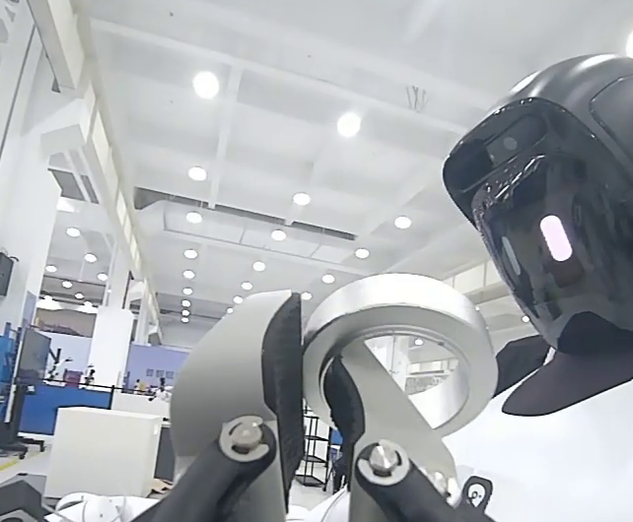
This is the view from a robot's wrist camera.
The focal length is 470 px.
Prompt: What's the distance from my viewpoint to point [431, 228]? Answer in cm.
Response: 802.7 centimetres

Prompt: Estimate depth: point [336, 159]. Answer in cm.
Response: 701.6 centimetres

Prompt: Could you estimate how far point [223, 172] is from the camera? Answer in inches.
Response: 296.0 inches

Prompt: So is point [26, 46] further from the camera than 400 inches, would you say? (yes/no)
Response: No

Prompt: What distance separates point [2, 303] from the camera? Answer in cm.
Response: 577.6 centimetres

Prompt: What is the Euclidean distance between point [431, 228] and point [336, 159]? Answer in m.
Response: 2.115 metres

